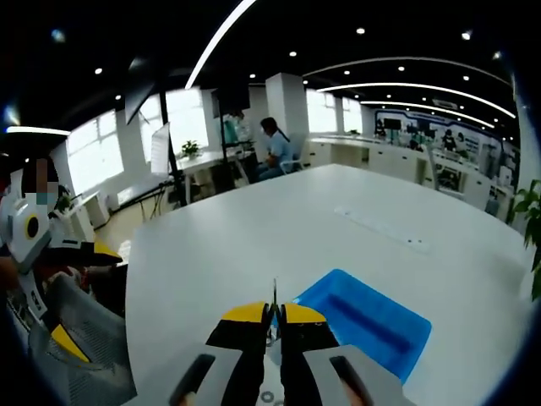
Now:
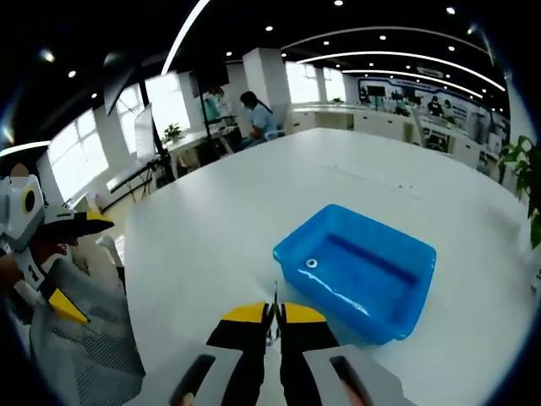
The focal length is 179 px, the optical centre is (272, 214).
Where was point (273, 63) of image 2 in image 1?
[294, 90]
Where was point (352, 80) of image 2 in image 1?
[370, 112]
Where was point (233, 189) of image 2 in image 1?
[242, 229]
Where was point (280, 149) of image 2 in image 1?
[293, 186]
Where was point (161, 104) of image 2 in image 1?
[181, 119]
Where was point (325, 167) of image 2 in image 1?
[336, 213]
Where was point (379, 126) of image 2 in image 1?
[394, 161]
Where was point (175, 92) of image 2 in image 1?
[197, 108]
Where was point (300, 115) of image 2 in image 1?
[317, 145]
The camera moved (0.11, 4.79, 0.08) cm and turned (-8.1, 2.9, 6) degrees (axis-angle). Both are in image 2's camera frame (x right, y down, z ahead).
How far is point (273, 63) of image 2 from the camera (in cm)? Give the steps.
Match in image 1: (294, 90)
Lens distortion: too large to triangulate
Depth by eye ≈ 280.0 cm
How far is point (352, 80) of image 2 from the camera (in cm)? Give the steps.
Match in image 1: (370, 112)
Lens distortion: too large to triangulate
Depth by eye ≈ 479.6 cm
